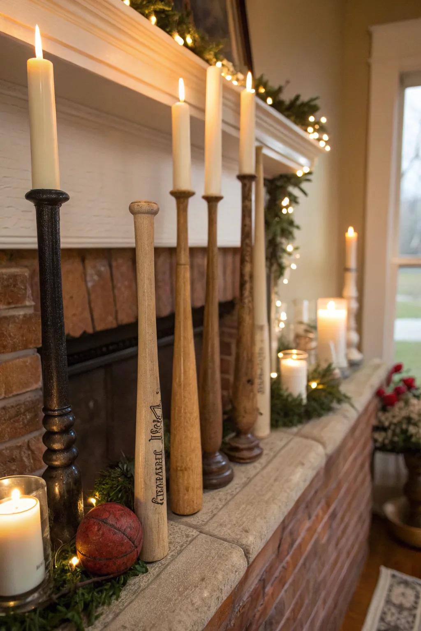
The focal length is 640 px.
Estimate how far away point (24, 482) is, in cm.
111.2
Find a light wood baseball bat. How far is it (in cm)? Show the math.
Location: (149, 395)
Edge pixels: (144, 201), (154, 560)
Span in pixels = √((154 - 144)² + (560 - 201)²) = 359 px
Actual span ≈ 68.2 cm
Depth = focal length · actual span / span in pixels = 640 · 68.2 / 359 = 121.6 cm
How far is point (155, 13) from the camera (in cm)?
136.4
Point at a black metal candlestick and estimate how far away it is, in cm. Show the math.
Location: (55, 375)
Edge pixels: (45, 189), (65, 542)
Span in pixels = √((65 - 45)² + (542 - 189)²) = 354 px
Actual span ≈ 63.0 cm
Depth = focal length · actual span / span in pixels = 640 · 63.0 / 354 = 113.9 cm
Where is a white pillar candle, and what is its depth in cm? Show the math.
Location: (43, 120)
Edge pixels: (36, 24), (47, 187)
Span in pixels = √((47 - 36)² + (187 - 24)²) = 163 px
Actual span ≈ 26.9 cm
Depth = focal length · actual span / span in pixels = 640 · 26.9 / 163 = 105.6 cm
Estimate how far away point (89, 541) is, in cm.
112.7
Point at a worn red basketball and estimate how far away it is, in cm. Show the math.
Location: (108, 540)
Edge pixels: (93, 573), (123, 506)
Span in pixels = √((123 - 93)² + (573 - 506)²) = 73 px
Actual span ≈ 13.3 cm
Depth = focal length · actual span / span in pixels = 640 · 13.3 / 73 = 116.6 cm
